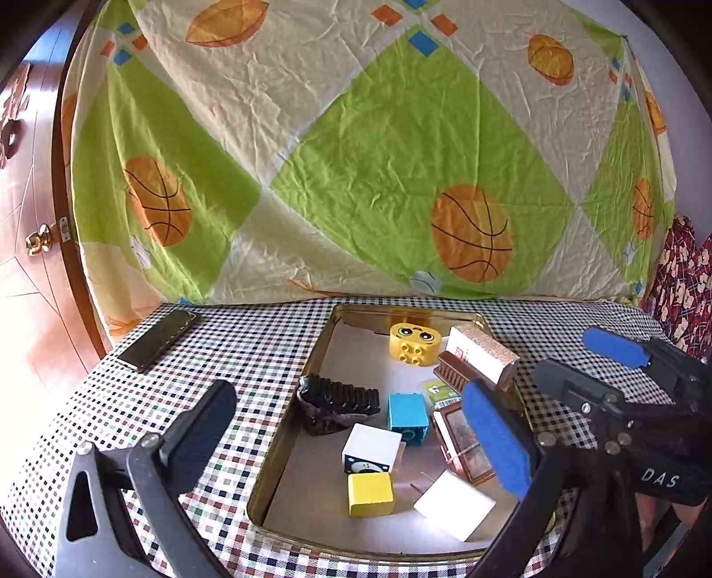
I'm checking: the spot at 257,307 further than 90 centimeters from the camera? Answer: no
Please report the distance between the lens and the spot at 421,140. Give it in centimetres. Roughly is fine. Leave out the unit. Answer: 32
At what distance from the camera does the spot at 199,377 appear in centimetres? Roughly is fine. Leave out the unit. Answer: 29
Depth ordering question: the spot at 332,491 in front of the spot at 321,129 relative to the camera? Answer: yes
